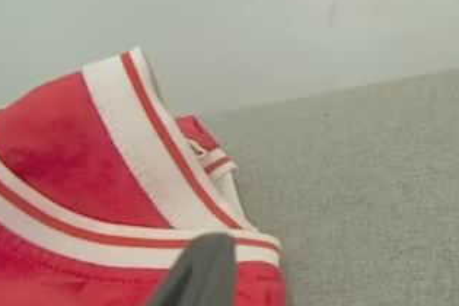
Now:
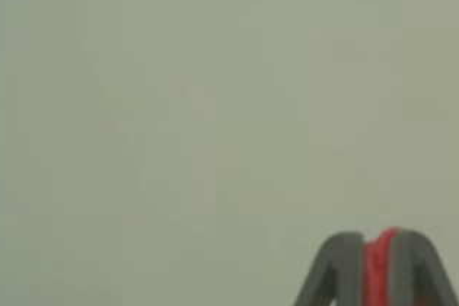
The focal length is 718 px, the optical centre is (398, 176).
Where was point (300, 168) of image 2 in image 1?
out of view
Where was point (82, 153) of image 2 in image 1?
out of view
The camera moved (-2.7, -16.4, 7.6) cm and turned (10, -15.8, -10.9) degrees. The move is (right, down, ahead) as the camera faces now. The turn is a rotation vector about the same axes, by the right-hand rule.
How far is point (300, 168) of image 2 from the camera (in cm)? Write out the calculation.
Match in image 1: out of view, so can't triangulate
Estimated depth ~ 52.9 cm
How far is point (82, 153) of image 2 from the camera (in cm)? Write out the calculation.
Match in image 1: out of view, so can't triangulate
Estimated depth ~ 59.5 cm
